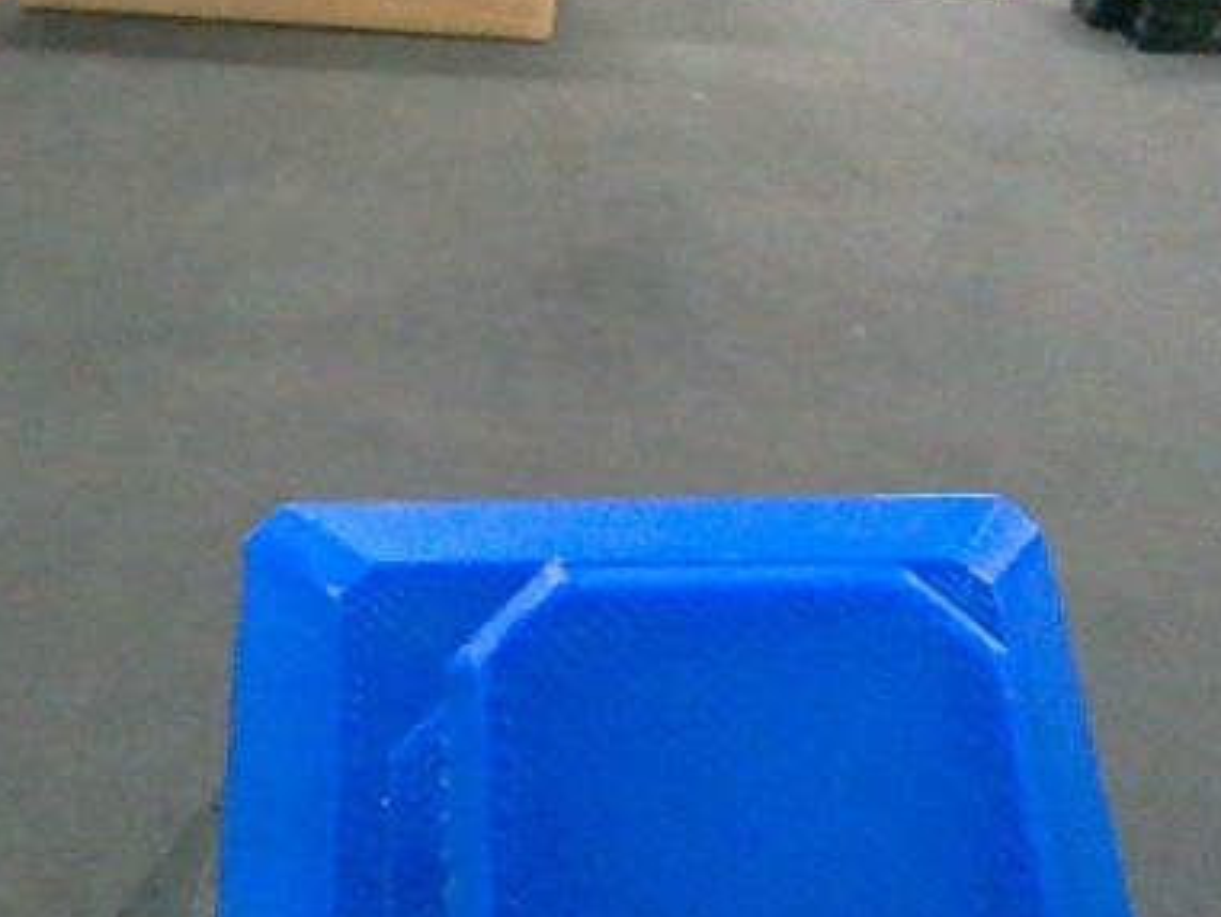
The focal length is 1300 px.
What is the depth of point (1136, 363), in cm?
64.0
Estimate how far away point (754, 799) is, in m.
0.06
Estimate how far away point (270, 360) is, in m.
0.60
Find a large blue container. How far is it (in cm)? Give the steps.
Position in the image: (677, 899)
Endpoints: (225, 867), (1116, 867)
Size in the image = 1116 - 225 = 891 px
Actual size ≈ 4.4 cm
Depth = focal length · actual size / size in the image = 1300 · 4.4 / 891 = 6.4 cm
